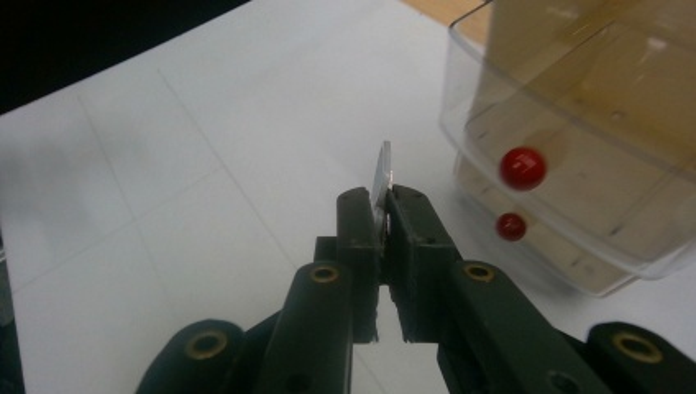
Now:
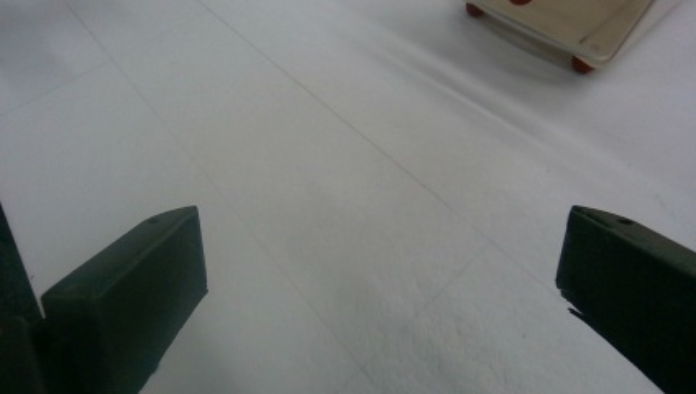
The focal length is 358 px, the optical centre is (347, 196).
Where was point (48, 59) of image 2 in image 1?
[81, 216]
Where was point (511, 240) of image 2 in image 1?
out of view
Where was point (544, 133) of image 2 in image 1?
hidden
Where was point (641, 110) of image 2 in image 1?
hidden
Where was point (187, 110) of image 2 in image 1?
[193, 292]
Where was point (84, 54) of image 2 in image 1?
[111, 212]
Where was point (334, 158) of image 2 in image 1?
hidden
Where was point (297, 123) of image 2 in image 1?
hidden
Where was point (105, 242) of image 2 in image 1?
out of view
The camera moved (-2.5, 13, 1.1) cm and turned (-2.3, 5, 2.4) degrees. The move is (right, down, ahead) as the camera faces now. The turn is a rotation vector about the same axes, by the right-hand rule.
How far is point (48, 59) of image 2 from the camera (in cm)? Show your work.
Match in image 1: (81, 216)
Lens distortion: small
With the camera's turn undone = (81, 216) rotated by (2.3, -5, -2.4) degrees = (31, 215)
Disparity in y = 215 − 59 = 156 px
Pixels from centre = 215 − 196 = 19 px
Depth = (focal length × move down − pixels from centre × move ahead) / disparity = (358 × 13 − 19 × 1.1) / 156 = (4654 − 20.9) / 156 = 4633.1 / 156 = 29.7 cm
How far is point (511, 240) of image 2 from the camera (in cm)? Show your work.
Match in image 1: out of view, so can't triangulate
Depth by eye ≈ 18.9 cm
